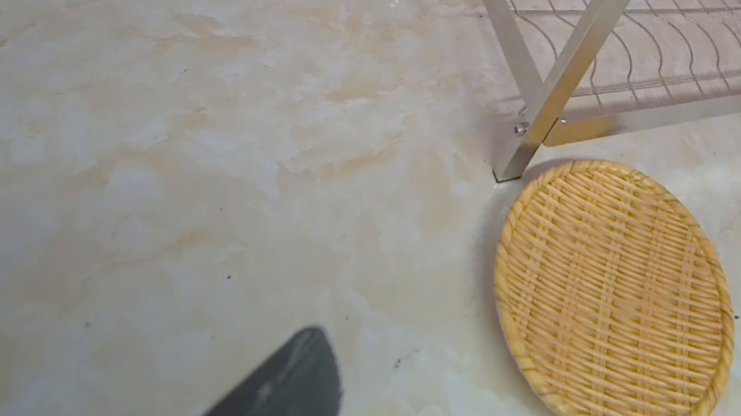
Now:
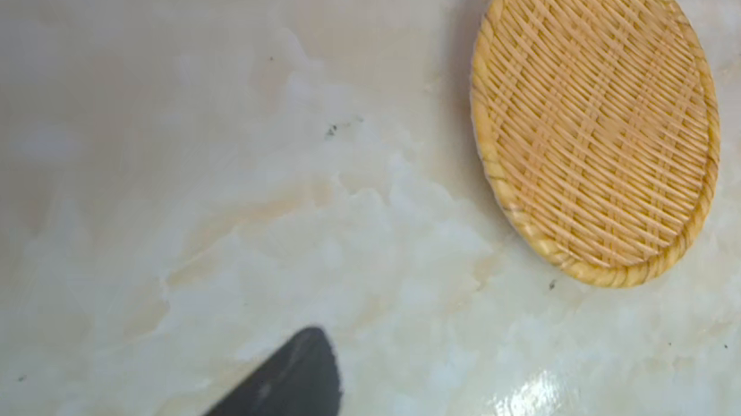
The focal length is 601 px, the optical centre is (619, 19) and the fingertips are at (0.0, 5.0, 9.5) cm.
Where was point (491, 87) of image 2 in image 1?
[513, 296]
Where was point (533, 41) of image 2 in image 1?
[543, 251]
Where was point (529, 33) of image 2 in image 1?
[538, 245]
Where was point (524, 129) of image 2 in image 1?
[548, 325]
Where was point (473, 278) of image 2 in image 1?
out of view
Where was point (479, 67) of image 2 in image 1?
[500, 282]
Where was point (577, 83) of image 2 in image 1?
[588, 276]
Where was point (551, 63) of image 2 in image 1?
[562, 264]
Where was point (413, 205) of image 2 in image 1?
[468, 412]
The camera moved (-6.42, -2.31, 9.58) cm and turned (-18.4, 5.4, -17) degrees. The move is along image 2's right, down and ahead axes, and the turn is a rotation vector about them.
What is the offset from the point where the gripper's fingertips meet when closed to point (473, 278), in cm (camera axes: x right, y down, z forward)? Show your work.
Match in image 1: out of view, so can't triangulate
Depth ≈ 27.7 cm
Right of the camera ≈ -6.7 cm
Down from the camera ≈ 11.2 cm
Offset = (right, down, depth) − fingertips = (-6.7, 11.2, 27.7) − (0.0, 5.0, 9.5) = (-6.7, 6.2, 18.2) cm
Between the fingers? no
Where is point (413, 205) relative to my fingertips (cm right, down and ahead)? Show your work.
Match in image 1: (468, 412)
Lens distortion: small, but non-square pixels can throw off triangulation
Depth ≈ 26.7 cm
Right of the camera ≈ -9.2 cm
Down from the camera ≈ 7.7 cm
Offset = (right, down, depth) − fingertips = (-9.2, 7.7, 26.7) − (0.0, 5.0, 9.5) = (-9.2, 2.7, 17.2) cm
Between the fingers? no
